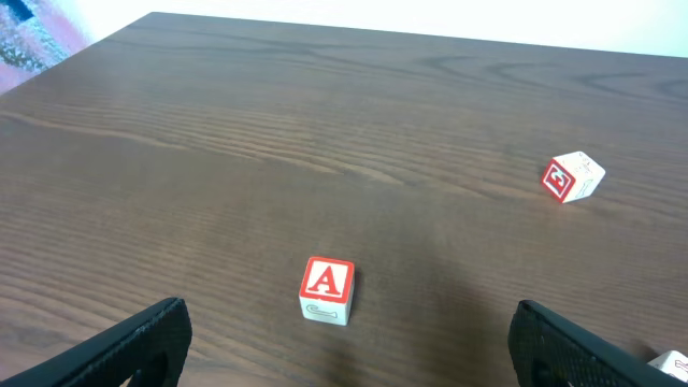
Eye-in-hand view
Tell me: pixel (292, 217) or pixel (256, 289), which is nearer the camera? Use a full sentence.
Of the two, pixel (292, 217) and pixel (256, 289), the one nearest the camera is pixel (256, 289).
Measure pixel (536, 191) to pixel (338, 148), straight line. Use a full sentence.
As the crow flies, pixel (536, 191) to pixel (338, 148) is 7.5 inches.
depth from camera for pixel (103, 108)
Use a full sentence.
The z-distance from the camera to pixel (103, 108) is 16.4 inches.
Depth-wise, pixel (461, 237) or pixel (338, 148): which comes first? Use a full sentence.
Comparing pixel (461, 237) with pixel (338, 148), the nearer to the camera is pixel (461, 237).
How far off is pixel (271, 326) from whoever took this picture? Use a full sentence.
From the viewpoint of this photo, pixel (271, 326) is 9.0 inches away.
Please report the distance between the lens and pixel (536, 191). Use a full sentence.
The z-distance from the camera to pixel (536, 191) is 12.3 inches.
